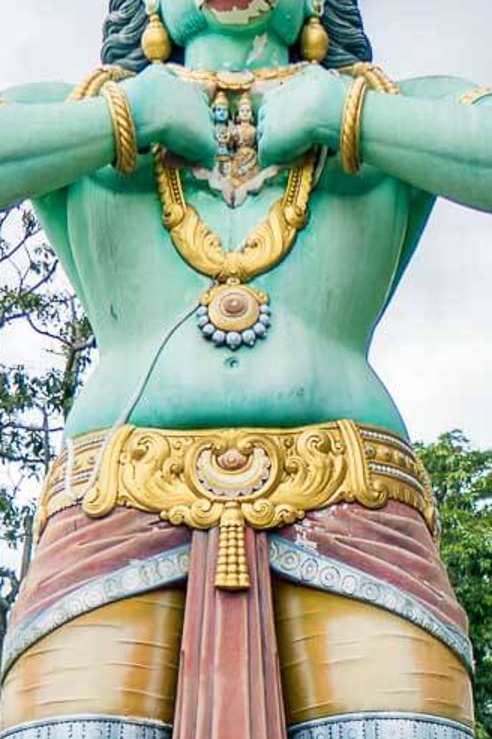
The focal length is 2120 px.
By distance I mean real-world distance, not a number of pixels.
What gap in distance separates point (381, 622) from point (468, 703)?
29cm

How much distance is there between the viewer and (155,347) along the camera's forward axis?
16.4 ft

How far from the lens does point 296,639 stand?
4767 mm

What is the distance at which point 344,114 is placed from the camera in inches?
194

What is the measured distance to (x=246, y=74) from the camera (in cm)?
524

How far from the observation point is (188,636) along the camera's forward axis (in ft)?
15.4

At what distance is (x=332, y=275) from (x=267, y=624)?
91cm

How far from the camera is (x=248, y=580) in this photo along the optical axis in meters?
4.69

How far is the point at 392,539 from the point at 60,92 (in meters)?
1.40

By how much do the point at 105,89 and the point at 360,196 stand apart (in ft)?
2.19

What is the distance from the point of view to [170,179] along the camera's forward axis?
511cm

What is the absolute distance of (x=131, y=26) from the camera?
18.4 feet

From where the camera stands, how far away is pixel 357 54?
5590 mm

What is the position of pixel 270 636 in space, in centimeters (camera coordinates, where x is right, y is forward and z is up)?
(5, 467, -59)

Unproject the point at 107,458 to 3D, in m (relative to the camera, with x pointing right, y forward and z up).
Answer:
(-0.32, 4.89, -0.21)

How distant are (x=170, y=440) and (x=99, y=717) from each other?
0.67 meters

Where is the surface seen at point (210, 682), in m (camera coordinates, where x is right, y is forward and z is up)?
(-0.08, 4.60, -0.68)

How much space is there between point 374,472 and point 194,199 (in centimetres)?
81
